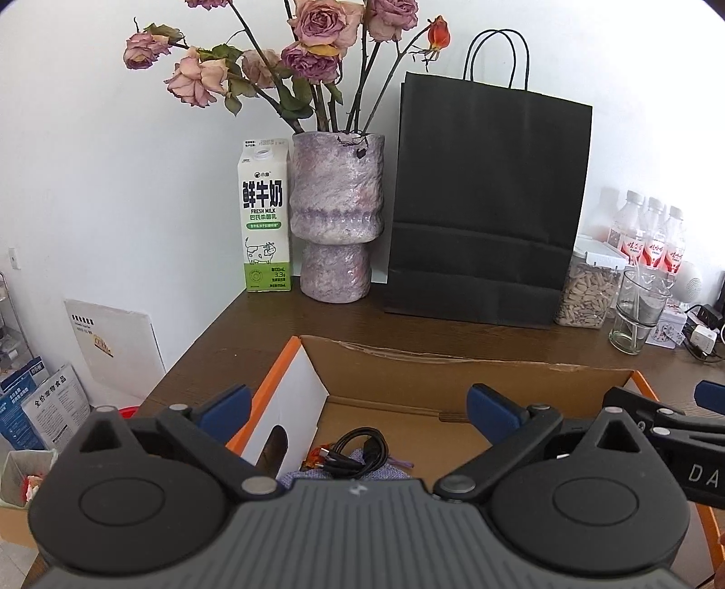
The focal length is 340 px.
In camera coordinates, the point at (495,552) has a depth of 3.9 centimeters.
Along the camera's viewing axis, the point at (319,418) is 29.0 centimeters out.
The 3D distance between the point at (508,280) and the point at (501,340) comes to 8.3 centimeters.
The estimated depth of the point at (302,325) from the camera is 44.3 centimeters.
Seen from the camera, the point at (262,71) lies at a depth of 36.4 centimeters.
The point at (501,340) is at a depth of 42.5 centimeters.
The Euclidean distance from the point at (429,214) to the point at (319,418) measures 28.1 centimeters.
From the lens, the point at (429,214) is about 41.7 centimeters away.
